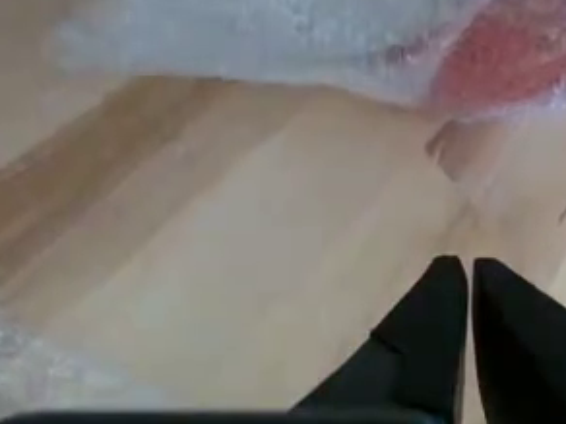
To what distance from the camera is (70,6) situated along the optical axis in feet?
0.748

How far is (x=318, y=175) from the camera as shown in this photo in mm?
247

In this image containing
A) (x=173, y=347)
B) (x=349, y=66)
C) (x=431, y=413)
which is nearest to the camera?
(x=431, y=413)

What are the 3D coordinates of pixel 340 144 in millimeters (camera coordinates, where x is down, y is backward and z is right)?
(-27, -253, 23)

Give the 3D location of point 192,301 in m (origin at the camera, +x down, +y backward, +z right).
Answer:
(0.029, -0.217, -0.028)

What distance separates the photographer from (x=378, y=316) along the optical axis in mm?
239

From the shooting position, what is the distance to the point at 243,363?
0.217 metres

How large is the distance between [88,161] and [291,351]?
9.1 cm

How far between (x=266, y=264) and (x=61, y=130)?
3.11 inches

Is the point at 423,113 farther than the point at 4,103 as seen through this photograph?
Yes

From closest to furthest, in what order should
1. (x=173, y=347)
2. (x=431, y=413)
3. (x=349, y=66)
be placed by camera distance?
(x=431, y=413) → (x=173, y=347) → (x=349, y=66)

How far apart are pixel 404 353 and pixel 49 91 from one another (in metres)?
0.182

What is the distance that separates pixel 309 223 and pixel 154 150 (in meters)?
0.060

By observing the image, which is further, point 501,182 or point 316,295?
point 501,182

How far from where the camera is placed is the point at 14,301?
20.0 centimetres

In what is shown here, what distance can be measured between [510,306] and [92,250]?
158mm

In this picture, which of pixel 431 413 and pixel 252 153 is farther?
pixel 252 153

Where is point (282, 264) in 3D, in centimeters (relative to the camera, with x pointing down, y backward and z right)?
(1.9, -23.1, 0.1)

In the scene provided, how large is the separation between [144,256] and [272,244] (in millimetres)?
43

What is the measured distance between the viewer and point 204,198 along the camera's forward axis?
0.229 m

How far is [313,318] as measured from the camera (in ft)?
0.752

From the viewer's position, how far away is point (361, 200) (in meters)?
0.249

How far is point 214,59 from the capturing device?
243mm
